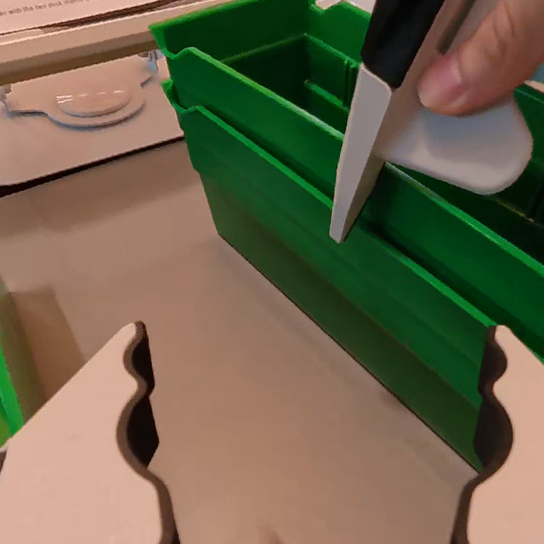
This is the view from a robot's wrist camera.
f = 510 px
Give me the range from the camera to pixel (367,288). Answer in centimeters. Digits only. 23.1
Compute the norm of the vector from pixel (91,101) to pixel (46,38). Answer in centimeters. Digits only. 15.8
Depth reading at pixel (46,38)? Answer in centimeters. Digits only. 34.1
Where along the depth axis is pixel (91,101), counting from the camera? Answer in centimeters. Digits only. 49.7
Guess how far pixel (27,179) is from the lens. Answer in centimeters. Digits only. 42.8
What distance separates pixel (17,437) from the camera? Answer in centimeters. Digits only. 9.2
